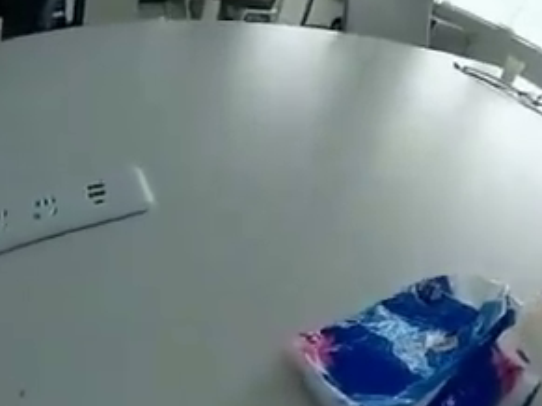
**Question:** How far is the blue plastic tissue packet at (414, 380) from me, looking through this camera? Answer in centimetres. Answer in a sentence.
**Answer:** In camera coordinates, the blue plastic tissue packet at (414, 380) has a depth of 16.1 cm.

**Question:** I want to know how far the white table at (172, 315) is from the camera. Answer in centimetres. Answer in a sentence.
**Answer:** The distance between the lens and the white table at (172, 315) is 20.7 cm.

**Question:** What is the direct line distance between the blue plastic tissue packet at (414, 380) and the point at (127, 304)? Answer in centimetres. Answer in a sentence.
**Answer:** The actual distance between the blue plastic tissue packet at (414, 380) and the point at (127, 304) is close to 15.8 cm.

